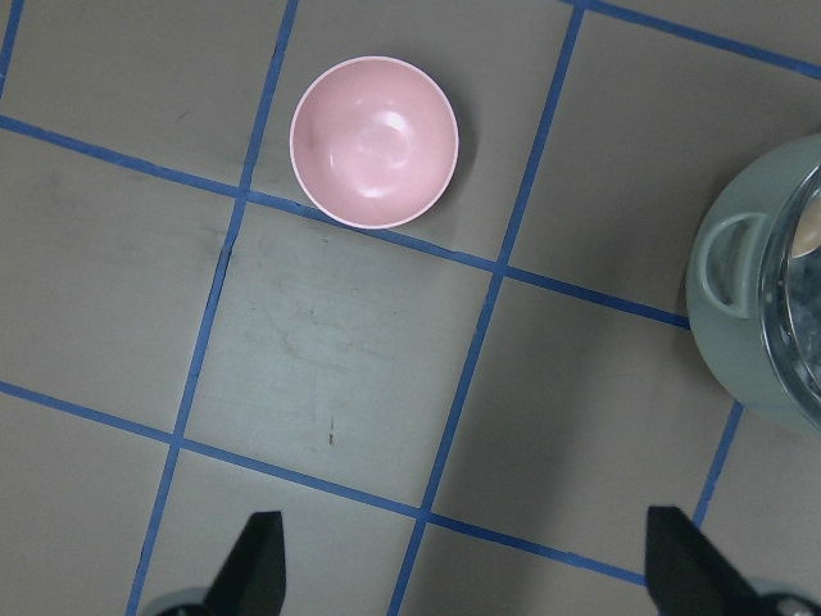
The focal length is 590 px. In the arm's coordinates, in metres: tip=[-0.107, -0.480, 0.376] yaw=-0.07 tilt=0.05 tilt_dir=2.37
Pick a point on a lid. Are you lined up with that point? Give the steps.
Lid: at (788, 353)
Spot straight below the gripper: (445, 344)
Offset right in the image ≈ 0.231 m
Offset up in the image ≈ 0.010 m
Image right, in the arm's axes = (cos(yaw), sin(yaw)) = (cos(-0.07), sin(-0.07)) = (0.998, -0.070)
Image up, in the arm's axes = (-sin(yaw), cos(yaw)) = (0.070, 0.998)
Move = offset right * image right + offset up * image up = 0.231 * (0.998, -0.070) + 0.010 * (0.070, 0.998) = (0.231, -0.006) m
New position = tip + move = (-0.107, -0.480) + (0.231, -0.006) = (0.124, -0.486) m
Length of the move = sqrt(0.231^2 + (-0.006)^2) = 0.231 m
Lined up (within 0.02 m)? 0.231 >= 0.02, so no
